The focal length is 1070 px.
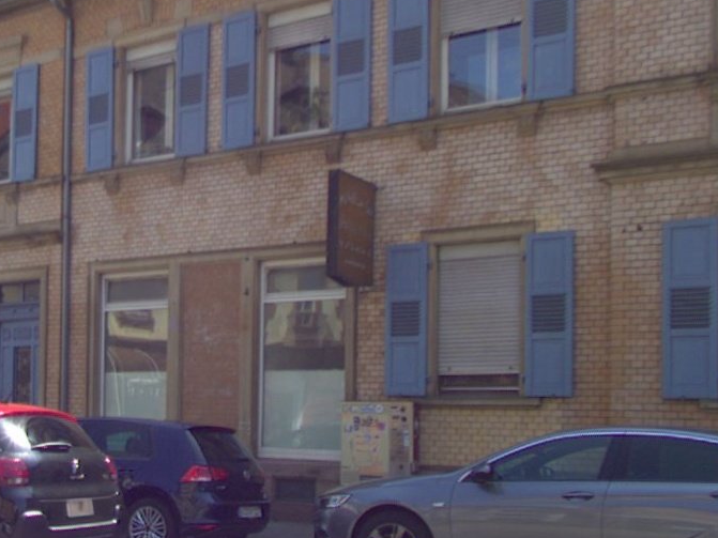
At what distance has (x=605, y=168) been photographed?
42.1 ft

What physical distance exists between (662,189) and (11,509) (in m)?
8.02

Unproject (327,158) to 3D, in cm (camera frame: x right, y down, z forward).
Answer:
(-45, -139, 1445)

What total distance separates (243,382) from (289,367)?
1.10 meters

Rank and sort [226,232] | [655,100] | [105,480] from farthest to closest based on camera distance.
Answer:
[226,232]
[655,100]
[105,480]

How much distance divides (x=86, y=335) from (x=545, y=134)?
6.97 meters

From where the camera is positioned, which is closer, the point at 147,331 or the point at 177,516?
the point at 177,516

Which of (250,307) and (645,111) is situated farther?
(250,307)

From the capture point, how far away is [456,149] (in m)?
13.7

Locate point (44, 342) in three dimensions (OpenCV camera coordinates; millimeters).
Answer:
(-4771, 1065, 15947)

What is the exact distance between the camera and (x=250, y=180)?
585 inches

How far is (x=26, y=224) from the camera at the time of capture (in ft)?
53.5

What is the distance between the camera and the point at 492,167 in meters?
13.5

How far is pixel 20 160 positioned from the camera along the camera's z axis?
54.1 ft

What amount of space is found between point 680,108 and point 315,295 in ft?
15.2

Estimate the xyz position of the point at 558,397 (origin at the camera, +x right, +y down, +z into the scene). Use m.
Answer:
(2.15, 1.43, 12.91)

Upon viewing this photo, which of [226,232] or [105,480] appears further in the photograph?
[226,232]

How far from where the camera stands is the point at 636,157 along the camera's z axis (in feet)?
41.6

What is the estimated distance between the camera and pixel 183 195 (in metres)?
15.3

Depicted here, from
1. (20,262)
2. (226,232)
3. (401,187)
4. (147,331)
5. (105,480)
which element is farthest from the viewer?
(147,331)

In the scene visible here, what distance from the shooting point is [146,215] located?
15.5 meters

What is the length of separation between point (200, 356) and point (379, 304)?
8.94 ft

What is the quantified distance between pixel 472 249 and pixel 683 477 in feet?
17.7
